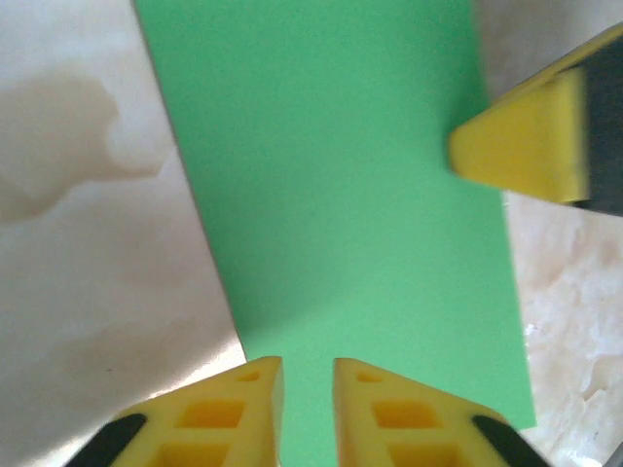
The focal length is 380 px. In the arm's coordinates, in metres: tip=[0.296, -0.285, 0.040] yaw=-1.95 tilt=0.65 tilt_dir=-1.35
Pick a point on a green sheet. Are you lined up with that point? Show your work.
Green sheet: at (314, 109)
Where the gripper would land if it went straight down: (264, 343)
Offset right in the image ≈ 0.015 m
Offset up in the image ≈ 0.070 m
Image right, in the arm's axes = (cos(yaw), sin(yaw)) = (cos(-1.95), sin(-1.95)) = (-0.370, -0.929)
Image up, in the arm's axes = (-sin(yaw), cos(yaw)) = (0.929, -0.370)
Move = offset right × image right + offset up × image up = 0.015 × (-0.370, -0.929) + 0.070 × (0.929, -0.370) = (0.059, -0.040) m
New position = tip + move = (0.296, -0.285) + (0.059, -0.040) = (0.355, -0.325) m
Length of the move = √(0.059² + (-0.040)²) = 0.071 m
Lined up (within 0.02 m)? 0.071 ≥ 0.02, so no
